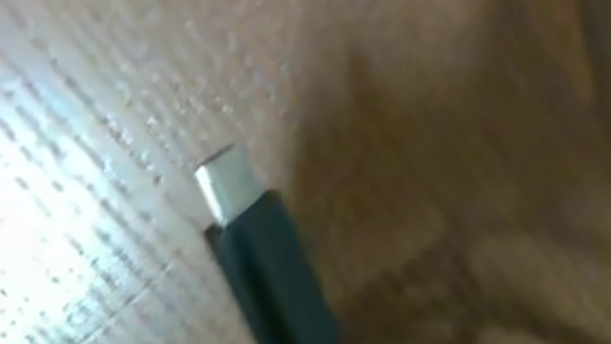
(1) Which of the two, the surface at 266,313 or the surface at 546,230, is further from the camera? Answer in a sentence.
Solution: My answer is the surface at 546,230.
(2) camera to the surface at 240,170 distance pls
Tell me briefly.
Solution: Maybe 12.5 cm.
(3) How far from the camera would you say the surface at 406,224 is? Tell me briefly.
Solution: Estimated at 13.3 cm.
